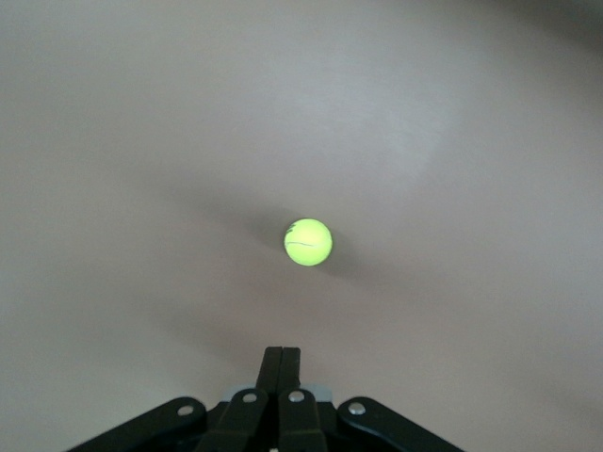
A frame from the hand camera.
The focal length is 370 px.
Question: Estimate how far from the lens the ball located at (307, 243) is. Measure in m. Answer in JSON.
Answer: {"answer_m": 0.474}

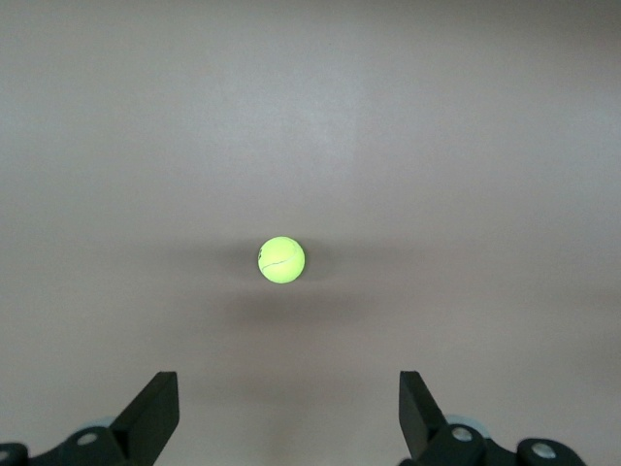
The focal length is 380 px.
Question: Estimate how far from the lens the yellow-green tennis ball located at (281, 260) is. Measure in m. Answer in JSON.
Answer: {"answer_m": 0.499}

